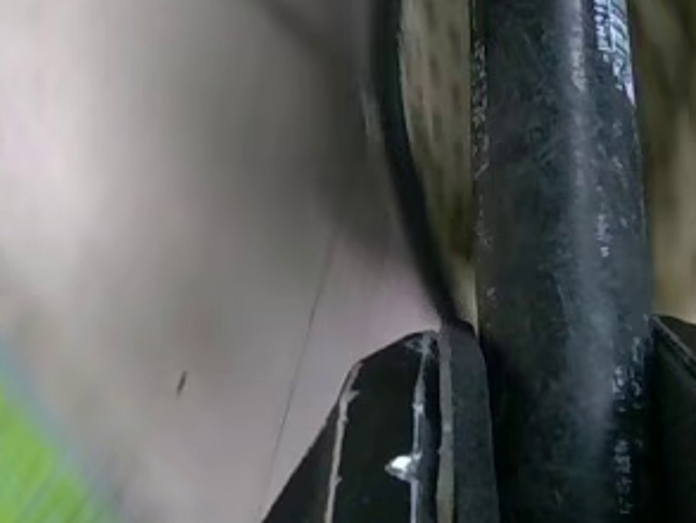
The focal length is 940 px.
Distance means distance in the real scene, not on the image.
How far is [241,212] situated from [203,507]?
0.06m

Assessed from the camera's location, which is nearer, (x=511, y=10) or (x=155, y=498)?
(x=511, y=10)

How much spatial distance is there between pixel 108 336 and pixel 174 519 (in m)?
0.04

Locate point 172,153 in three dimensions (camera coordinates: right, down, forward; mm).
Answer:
(-34, -21, 185)

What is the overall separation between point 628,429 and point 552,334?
0.01 metres

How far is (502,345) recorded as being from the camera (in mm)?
88

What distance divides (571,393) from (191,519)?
12.2 cm

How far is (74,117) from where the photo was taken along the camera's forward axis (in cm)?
16.8

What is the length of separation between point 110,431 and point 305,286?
6.2cm

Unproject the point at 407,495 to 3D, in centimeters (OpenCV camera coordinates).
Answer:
(0.4, 1.7, 6.6)

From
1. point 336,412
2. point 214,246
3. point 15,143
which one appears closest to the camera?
point 336,412

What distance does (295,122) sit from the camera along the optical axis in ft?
0.71

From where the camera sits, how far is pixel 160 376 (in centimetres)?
18.2

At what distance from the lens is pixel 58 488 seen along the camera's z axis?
160 millimetres

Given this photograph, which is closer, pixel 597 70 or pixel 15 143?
pixel 597 70

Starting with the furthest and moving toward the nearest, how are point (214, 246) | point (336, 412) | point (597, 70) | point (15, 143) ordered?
point (214, 246) → point (15, 143) → point (597, 70) → point (336, 412)

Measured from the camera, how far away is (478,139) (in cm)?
10.2

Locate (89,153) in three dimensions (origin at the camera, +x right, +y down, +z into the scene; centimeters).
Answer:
(-4.5, -1.9, 17.0)

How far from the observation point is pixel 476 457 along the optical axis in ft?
0.24

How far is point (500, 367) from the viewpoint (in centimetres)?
8.7

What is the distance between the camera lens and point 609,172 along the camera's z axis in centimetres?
9.3

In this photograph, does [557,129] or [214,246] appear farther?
[214,246]
